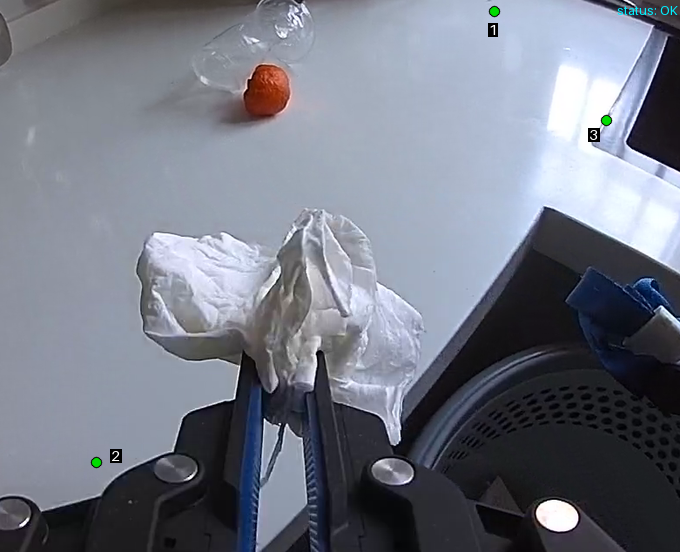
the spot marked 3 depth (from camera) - 39.3 cm
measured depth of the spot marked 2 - 20.5 cm
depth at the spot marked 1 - 55.9 cm
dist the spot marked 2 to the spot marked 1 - 60.3 cm
